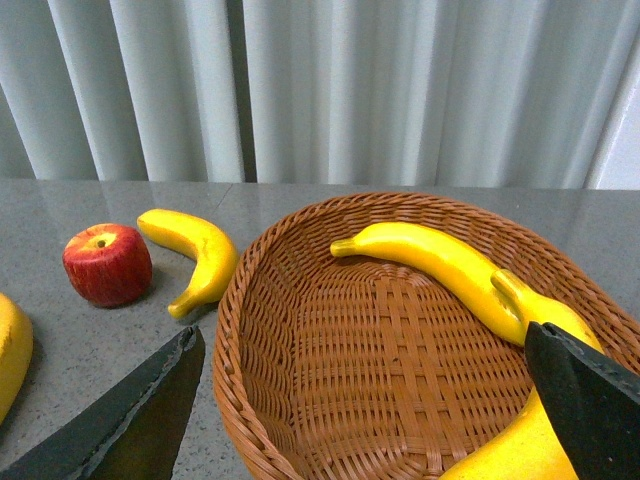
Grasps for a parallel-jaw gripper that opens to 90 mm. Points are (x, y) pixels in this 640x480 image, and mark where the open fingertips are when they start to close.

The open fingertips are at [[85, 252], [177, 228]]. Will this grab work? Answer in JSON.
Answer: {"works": false, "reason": "slips"}

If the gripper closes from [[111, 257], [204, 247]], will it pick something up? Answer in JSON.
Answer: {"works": false, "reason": "finger_hits_object"}

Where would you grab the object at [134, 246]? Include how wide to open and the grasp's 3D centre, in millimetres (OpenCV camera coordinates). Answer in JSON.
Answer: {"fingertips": [[59, 276], [158, 257]], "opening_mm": 82, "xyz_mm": [-190, 20, 357]}

